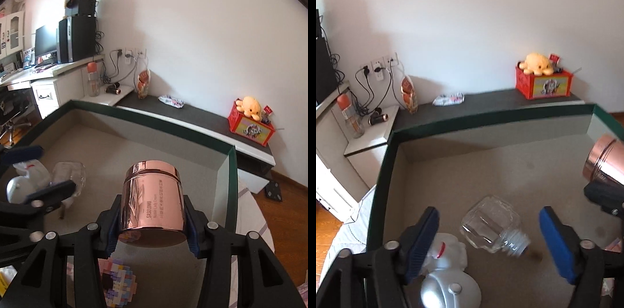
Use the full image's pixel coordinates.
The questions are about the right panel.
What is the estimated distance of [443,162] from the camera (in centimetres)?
22.5

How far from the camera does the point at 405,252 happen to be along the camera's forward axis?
0.226 feet

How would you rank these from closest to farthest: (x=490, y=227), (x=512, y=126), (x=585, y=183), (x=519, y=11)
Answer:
(x=490, y=227), (x=585, y=183), (x=512, y=126), (x=519, y=11)

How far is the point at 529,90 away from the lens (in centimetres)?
97.6

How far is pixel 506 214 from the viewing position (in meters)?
0.140

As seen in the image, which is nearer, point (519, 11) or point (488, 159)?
point (488, 159)

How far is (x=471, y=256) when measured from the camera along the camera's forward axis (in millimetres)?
136

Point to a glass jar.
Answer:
(492, 227)

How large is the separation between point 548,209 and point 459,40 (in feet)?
3.543

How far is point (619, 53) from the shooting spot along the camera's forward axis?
0.986 meters

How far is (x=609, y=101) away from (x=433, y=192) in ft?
6.321

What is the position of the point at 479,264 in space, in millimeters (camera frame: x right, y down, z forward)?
(6, 93, 130)

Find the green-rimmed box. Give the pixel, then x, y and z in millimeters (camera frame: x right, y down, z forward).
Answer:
(492,117), at (26, -43, 206)

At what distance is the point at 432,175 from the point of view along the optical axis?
212 mm

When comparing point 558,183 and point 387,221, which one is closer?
point 387,221

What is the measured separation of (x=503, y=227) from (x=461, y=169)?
99mm

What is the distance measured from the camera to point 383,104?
3.465ft

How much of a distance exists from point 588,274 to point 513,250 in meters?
0.077

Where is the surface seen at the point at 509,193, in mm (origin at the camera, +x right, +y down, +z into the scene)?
(41, 41, 182)
